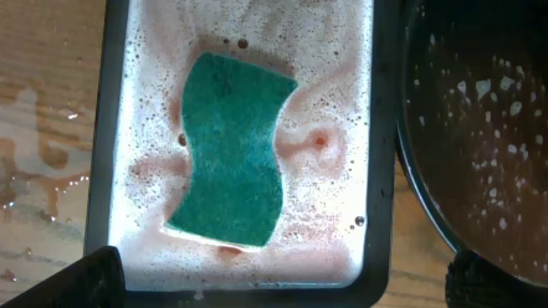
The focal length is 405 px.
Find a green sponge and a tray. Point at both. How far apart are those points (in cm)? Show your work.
Green sponge: pixel (235, 149), depth ~ 26.8 cm
Tray: pixel (336, 201), depth ~ 29.1 cm
Difference in the image plane ~ 8.0 cm
Depth difference = 29.1 - 26.8 = 2.3 cm
Total distance = sqrt(difference in the image plane**2 + depth difference**2) = sqrt(8.0**2 + 2.3**2) = 8.3 cm
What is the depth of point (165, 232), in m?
0.267
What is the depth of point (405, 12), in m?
0.308
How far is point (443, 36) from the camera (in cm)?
32.1
